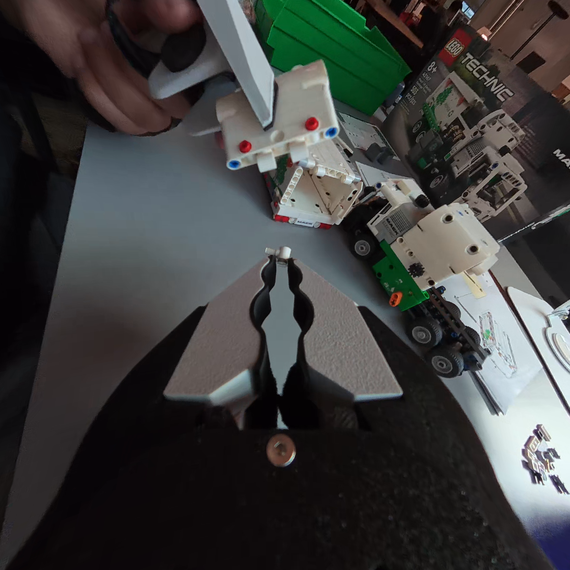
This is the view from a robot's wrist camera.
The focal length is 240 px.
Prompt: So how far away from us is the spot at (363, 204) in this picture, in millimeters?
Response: 261

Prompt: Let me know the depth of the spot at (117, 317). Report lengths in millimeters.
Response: 145

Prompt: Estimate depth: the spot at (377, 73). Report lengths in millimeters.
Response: 478

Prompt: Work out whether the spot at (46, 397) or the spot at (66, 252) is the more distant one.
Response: spot at (66, 252)

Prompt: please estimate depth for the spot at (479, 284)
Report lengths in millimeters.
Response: 365

